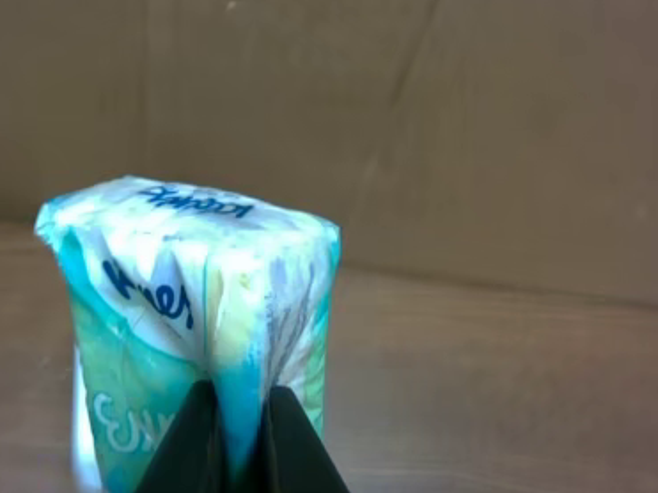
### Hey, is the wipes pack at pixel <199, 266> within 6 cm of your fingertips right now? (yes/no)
Yes.

